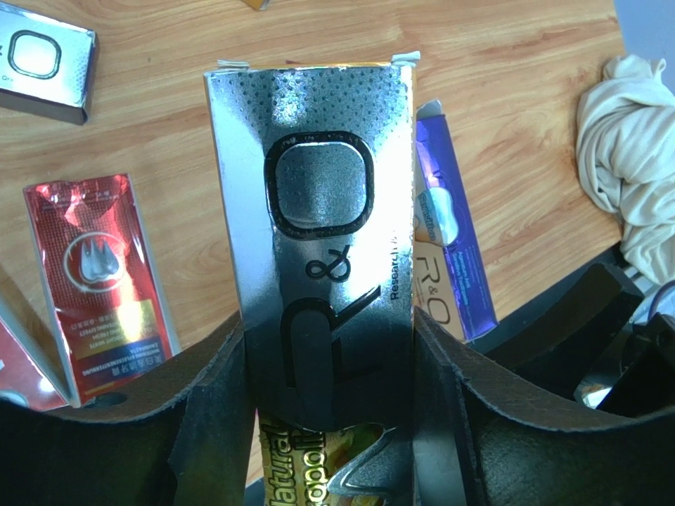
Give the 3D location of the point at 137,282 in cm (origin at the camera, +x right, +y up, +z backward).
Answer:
(-11.9, -1.8, -27.1)

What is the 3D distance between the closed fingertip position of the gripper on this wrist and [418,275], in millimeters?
264

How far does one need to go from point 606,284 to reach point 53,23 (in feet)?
1.00

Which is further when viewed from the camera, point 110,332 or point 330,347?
point 110,332

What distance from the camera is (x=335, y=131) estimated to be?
0.10 m

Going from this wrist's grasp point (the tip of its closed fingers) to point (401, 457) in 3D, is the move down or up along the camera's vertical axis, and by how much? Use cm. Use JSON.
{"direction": "down", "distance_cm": 3.7}

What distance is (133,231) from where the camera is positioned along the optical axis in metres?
0.27

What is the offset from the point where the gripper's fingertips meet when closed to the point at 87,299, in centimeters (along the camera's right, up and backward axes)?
(-14.2, -0.6, -11.0)

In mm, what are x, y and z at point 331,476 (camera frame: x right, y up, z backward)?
(-2, -63, -127)

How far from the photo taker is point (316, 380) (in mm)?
118

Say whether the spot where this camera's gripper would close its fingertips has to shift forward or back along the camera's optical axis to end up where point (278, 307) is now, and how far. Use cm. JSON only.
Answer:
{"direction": "back", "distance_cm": 3.7}

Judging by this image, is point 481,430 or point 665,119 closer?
point 481,430

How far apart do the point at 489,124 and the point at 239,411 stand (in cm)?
43.2

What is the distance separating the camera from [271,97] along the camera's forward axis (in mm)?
98

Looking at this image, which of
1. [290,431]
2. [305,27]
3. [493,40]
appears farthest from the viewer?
[493,40]

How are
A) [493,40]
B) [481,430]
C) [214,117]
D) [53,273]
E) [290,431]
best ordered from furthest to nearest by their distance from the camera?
[493,40] > [53,273] > [290,431] > [214,117] > [481,430]

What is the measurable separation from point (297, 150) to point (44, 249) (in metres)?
0.21

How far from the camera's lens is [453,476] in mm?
85

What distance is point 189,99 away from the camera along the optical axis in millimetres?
326

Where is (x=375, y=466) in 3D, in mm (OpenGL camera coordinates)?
(11, -60, -127)

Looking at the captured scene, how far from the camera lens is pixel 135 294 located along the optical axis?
271 millimetres

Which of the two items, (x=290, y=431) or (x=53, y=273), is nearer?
(x=290, y=431)

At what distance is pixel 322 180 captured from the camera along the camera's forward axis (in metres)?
0.10

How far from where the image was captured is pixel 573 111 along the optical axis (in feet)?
1.72

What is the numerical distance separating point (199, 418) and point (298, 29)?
0.36 meters

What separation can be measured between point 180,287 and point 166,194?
6.5 cm

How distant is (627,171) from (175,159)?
0.46m
